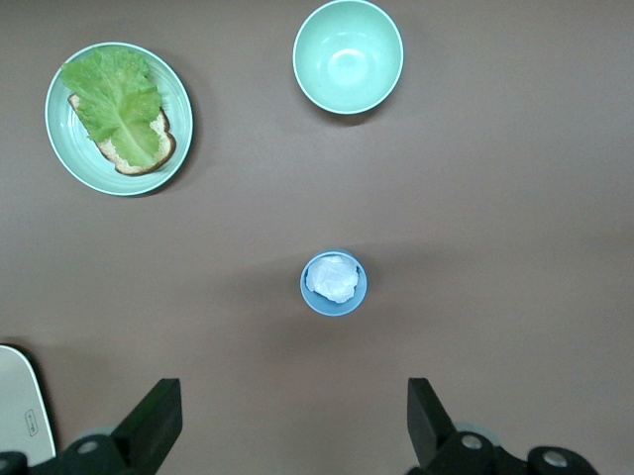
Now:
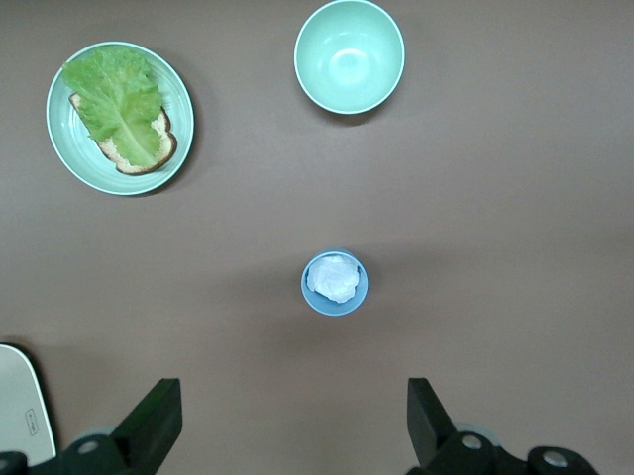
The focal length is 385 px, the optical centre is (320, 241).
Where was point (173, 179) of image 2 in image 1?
[172, 180]
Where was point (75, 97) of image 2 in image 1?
[74, 98]
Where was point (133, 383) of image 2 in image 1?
[132, 383]
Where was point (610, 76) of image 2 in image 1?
[609, 76]
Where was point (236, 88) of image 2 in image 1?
[235, 88]
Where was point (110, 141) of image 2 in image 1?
[109, 141]
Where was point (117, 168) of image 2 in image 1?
[116, 169]
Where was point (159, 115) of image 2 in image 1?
[158, 115]
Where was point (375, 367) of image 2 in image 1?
[375, 367]
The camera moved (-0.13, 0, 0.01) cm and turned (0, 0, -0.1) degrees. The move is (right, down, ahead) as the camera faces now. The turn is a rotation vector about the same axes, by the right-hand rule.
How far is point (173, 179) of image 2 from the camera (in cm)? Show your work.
In image 1: (172, 180)
Lens distortion: small
Corrected for the turn = (172, 180) rotated by (0, 0, 0.1) degrees = (172, 180)
Shift in x = 172 − 173 = -1 px, too small to triangulate
Depth by eye ≈ 54.8 cm
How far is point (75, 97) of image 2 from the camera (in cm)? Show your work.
In image 1: (74, 98)
Lens distortion: small
Corrected for the turn = (74, 98) rotated by (0, 0, 0.1) degrees = (74, 98)
Shift in x = 74 − 75 = -1 px, too small to triangulate
Depth by eye ≈ 51.8 cm
